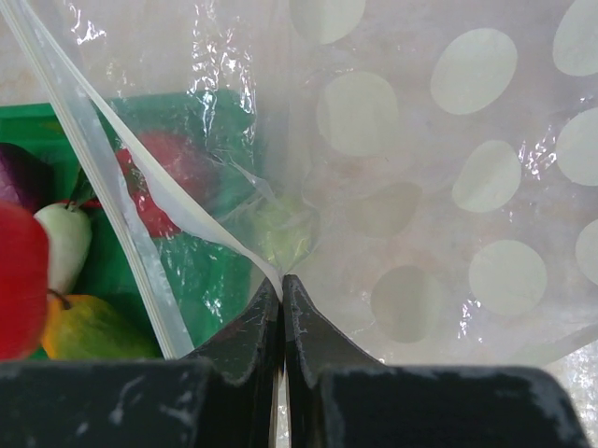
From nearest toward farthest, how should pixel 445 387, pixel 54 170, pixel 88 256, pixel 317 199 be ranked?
1. pixel 445 387
2. pixel 317 199
3. pixel 88 256
4. pixel 54 170

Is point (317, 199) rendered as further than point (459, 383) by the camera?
Yes

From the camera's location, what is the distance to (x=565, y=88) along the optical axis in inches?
9.72

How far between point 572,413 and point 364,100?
0.931ft

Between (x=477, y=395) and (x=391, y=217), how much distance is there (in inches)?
9.90

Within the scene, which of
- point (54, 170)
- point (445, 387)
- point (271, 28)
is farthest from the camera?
point (54, 170)

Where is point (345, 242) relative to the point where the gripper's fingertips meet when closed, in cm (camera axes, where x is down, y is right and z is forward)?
(-0.9, 3.9, 14.0)

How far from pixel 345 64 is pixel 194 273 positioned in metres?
0.190

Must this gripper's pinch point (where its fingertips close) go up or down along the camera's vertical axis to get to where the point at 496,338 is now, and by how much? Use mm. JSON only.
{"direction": "down", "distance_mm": 48}

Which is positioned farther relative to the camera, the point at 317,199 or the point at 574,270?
the point at 317,199

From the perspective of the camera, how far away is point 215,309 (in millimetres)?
291

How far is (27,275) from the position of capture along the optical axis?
171 millimetres

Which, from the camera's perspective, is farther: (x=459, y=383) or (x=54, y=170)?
(x=54, y=170)

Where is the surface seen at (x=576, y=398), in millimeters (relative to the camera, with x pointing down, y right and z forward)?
(99, 158, 228)

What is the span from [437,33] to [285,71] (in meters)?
0.114

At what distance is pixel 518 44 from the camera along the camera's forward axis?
260 millimetres

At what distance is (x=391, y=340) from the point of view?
0.269 meters

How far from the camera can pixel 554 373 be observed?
23.3cm

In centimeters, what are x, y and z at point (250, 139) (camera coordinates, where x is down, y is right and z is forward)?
(-6.5, -3.7, 31.0)

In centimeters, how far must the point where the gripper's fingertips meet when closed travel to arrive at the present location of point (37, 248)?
11.7

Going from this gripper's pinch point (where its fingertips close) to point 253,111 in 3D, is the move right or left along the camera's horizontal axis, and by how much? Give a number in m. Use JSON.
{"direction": "left", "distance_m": 0.030}

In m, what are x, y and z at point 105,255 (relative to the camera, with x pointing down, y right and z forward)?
(0.029, -0.180, 0.370)

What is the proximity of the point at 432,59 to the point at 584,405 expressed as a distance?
0.764ft

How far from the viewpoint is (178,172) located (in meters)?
0.294

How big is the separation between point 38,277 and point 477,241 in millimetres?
243

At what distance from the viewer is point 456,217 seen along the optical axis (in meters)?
0.263

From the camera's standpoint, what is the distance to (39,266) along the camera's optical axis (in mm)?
179
